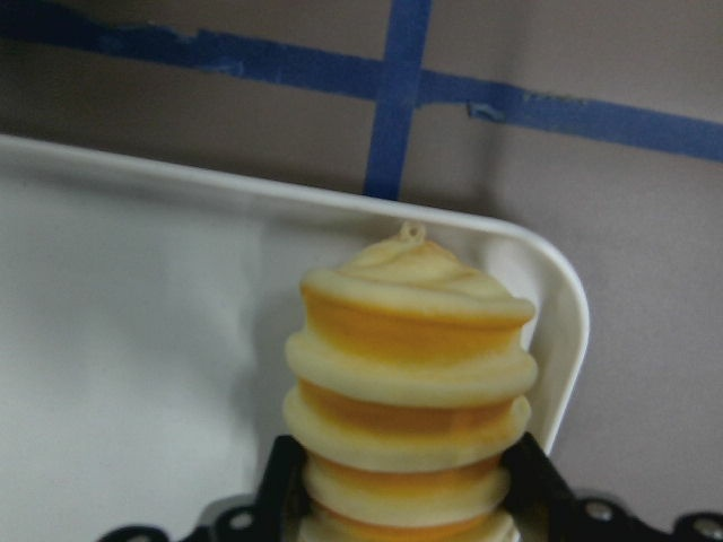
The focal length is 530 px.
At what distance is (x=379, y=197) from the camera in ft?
0.473

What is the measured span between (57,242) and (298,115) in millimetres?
75

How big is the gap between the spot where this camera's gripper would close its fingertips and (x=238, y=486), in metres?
0.056

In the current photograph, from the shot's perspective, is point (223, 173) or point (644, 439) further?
point (644, 439)

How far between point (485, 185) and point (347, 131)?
40mm

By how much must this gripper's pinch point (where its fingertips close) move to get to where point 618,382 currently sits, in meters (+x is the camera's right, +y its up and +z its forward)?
(0.068, 0.023, 0.004)

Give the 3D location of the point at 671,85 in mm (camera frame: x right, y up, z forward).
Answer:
(80, 48, 136)

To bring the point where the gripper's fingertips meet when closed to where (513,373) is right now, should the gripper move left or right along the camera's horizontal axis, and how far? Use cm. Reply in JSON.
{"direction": "right", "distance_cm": 2.2}

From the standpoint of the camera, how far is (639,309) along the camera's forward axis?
156mm

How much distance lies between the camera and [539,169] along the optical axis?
0.142m

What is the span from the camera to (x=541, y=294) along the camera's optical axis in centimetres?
14.9

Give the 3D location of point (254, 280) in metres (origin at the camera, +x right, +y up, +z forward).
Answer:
(-0.031, -0.003, 0.149)

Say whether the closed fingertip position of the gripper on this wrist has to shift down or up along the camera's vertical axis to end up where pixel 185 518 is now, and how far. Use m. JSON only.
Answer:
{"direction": "down", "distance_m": 0.026}

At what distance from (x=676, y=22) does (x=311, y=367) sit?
12.4 centimetres

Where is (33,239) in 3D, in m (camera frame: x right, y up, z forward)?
(-0.091, 0.009, 0.144)

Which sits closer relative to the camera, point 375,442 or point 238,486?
point 375,442

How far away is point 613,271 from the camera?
152mm

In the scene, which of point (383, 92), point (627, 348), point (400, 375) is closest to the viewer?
point (400, 375)

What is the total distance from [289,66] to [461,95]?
4.4 cm

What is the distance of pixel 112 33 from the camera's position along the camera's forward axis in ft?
0.424

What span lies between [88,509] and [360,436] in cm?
11.7

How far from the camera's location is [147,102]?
13.5cm

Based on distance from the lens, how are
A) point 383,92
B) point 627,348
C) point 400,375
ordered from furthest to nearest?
point 627,348 > point 383,92 > point 400,375

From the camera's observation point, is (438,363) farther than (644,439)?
No

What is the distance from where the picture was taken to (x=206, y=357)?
0.515 feet

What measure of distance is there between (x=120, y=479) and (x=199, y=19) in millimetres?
142

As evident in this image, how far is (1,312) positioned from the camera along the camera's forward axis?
15.1cm
